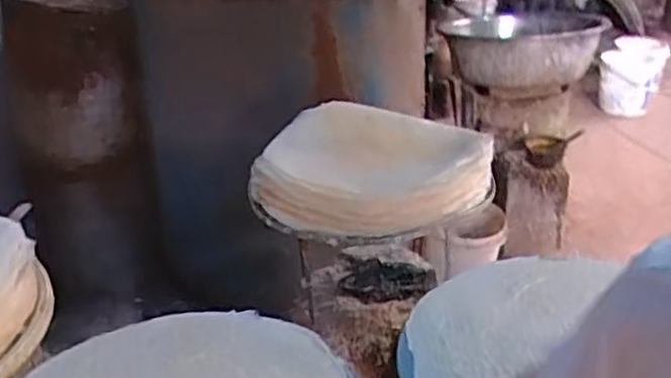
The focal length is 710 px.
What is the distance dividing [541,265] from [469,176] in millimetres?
189

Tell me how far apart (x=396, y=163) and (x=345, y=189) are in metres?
0.114

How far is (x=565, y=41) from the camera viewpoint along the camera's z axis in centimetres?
227.9

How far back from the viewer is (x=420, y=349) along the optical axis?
796 mm

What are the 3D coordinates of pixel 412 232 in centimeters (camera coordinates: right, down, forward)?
(11.2, 6.4, 102.7)

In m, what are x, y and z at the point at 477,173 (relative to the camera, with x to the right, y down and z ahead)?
(0.214, -0.024, 1.073)

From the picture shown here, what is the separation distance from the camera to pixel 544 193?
2289 millimetres

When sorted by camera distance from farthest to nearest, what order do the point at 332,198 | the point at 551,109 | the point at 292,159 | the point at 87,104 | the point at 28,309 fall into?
the point at 551,109 > the point at 87,104 > the point at 292,159 > the point at 332,198 > the point at 28,309

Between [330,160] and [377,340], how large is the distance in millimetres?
304

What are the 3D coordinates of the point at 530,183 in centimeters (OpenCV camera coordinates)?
(61.7, -1.8, 225.1)

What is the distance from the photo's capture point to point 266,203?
1.079 meters

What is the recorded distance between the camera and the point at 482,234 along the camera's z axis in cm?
218.2

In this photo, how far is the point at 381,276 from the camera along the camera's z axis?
1.262 m

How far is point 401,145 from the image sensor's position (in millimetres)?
1177

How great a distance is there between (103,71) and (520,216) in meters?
1.376

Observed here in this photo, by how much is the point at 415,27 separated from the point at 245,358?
1.397 m

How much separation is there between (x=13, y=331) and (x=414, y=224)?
0.538 metres

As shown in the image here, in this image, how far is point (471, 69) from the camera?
2430mm

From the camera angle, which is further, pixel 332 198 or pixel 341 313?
pixel 341 313

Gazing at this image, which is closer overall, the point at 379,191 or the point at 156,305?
the point at 379,191

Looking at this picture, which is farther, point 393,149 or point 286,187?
point 393,149

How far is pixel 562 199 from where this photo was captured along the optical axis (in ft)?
7.578

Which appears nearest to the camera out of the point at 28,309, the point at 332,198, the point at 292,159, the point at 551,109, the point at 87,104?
the point at 28,309
